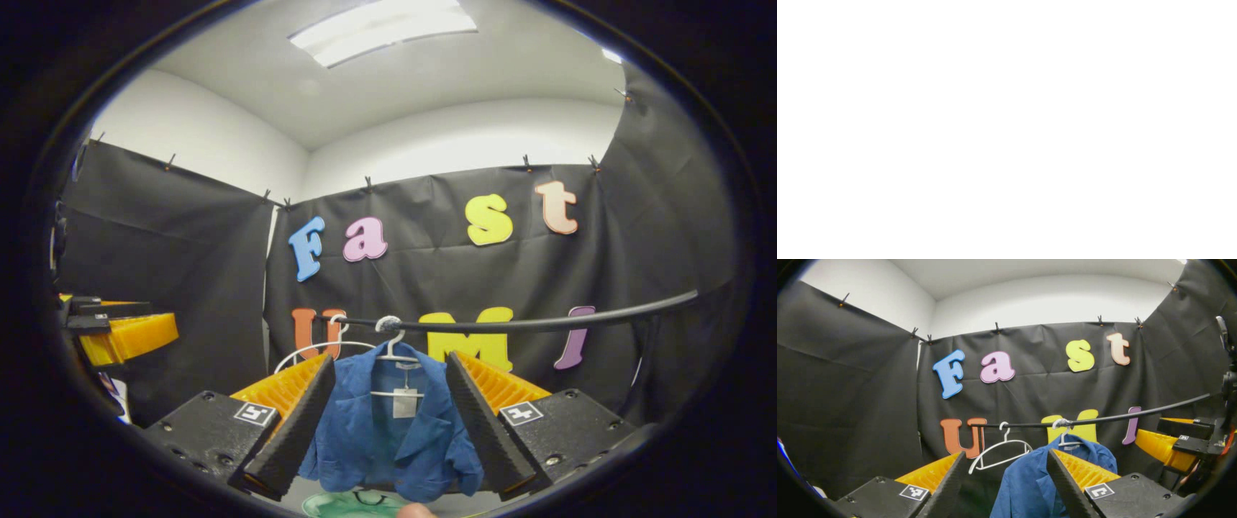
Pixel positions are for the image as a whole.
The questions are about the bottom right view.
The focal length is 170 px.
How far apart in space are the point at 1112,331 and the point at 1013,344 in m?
0.759

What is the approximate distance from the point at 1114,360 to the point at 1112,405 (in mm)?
334

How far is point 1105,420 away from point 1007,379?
2.173 ft

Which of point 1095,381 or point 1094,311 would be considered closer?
point 1095,381

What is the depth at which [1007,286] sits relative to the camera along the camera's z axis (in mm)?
1876

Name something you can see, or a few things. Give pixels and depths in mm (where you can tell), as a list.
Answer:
- empty white hanger [998, 448]
- jacket [1034, 495]: 389 mm
- rail [1101, 419]

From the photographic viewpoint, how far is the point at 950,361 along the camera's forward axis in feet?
3.368

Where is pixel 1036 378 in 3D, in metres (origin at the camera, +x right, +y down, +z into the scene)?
(0.172, -0.067, 0.940)

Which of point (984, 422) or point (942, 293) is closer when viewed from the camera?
point (984, 422)

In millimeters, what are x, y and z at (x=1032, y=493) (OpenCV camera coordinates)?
(79, 369, 392)

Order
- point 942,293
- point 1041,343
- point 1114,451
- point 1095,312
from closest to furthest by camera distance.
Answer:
point 1114,451, point 1041,343, point 1095,312, point 942,293

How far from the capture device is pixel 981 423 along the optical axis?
896mm

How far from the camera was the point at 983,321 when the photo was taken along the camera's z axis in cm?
179.2

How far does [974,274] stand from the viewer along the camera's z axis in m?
1.692

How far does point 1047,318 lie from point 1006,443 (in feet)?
5.059

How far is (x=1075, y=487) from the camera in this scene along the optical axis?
79mm

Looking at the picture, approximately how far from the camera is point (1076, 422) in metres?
0.423

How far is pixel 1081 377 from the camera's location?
2.946ft
